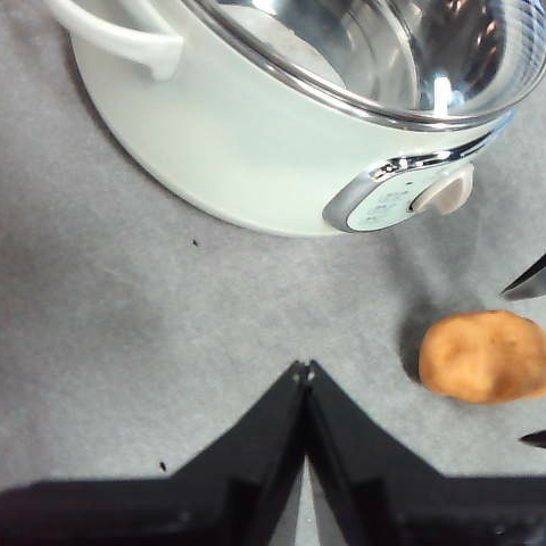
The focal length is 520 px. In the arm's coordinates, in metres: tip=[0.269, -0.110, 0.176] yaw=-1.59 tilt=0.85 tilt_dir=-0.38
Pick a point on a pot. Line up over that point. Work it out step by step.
Pot: at (263, 149)
Going straight down, the gripper lands at: (182, 457)
Offset right in the picture ≈ 0.007 m
Offset up in the picture ≈ 0.123 m
Picture right, in the arm's axes = (cos(yaw), sin(yaw)) = (cos(-1.59), sin(-1.59)) = (-0.019, -1.000)
Picture up, in the arm's axes = (-sin(yaw), cos(yaw)) = (1.000, -0.019)
Move = offset right × picture right + offset up × picture up = 0.007 × (-0.019, -1.000) + 0.123 × (1.000, -0.019) = (0.123, -0.009) m
Target = tip + move = (0.269, -0.110) + (0.123, -0.009) = (0.392, -0.119) m
Distance to move = √(0.123² + (-0.009)²) = 0.123 m
Lined up to begin with (within 0.02 m)? 0.123 ≥ 0.02, so no
